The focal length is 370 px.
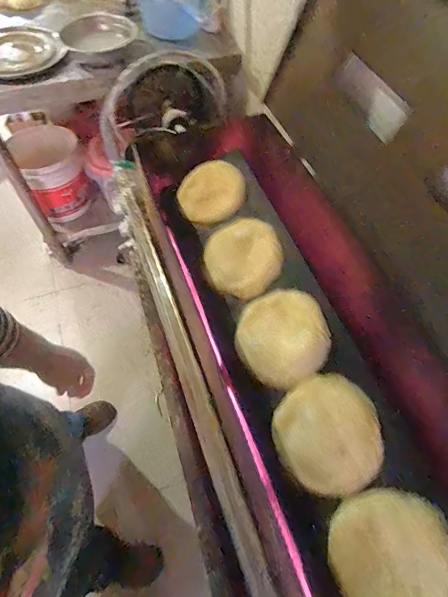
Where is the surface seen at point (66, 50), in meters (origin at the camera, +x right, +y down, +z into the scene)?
(-0.390, -0.613, 0.885)

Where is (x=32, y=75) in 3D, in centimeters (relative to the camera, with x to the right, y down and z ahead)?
(-47.2, -55.2, 89.1)

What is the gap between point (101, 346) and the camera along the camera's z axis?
142.7cm

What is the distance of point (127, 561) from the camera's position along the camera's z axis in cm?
116.0

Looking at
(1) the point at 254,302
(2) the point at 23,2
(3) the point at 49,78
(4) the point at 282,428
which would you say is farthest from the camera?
(2) the point at 23,2

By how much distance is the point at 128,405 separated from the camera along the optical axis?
4.314 ft

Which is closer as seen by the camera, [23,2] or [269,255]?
[269,255]

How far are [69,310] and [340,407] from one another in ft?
4.064

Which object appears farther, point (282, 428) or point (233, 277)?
point (233, 277)

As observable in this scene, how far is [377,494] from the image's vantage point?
464mm

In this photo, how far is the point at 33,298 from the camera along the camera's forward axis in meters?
1.492

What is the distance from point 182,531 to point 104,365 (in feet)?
1.938

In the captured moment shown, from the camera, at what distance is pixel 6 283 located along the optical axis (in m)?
1.554

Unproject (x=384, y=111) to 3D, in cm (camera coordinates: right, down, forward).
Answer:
(25.5, -29.8, 57.0)

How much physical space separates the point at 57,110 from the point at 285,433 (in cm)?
154.3

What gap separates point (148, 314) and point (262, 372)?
15.70 inches

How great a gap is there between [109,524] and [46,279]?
35.89 inches

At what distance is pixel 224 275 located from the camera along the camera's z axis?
62.6 cm

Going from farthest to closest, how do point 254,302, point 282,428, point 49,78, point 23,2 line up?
point 23,2, point 49,78, point 254,302, point 282,428

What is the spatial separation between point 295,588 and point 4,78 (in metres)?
1.152

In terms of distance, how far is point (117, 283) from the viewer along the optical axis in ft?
4.936

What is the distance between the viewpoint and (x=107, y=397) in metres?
1.345

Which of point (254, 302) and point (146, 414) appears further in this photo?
point (146, 414)
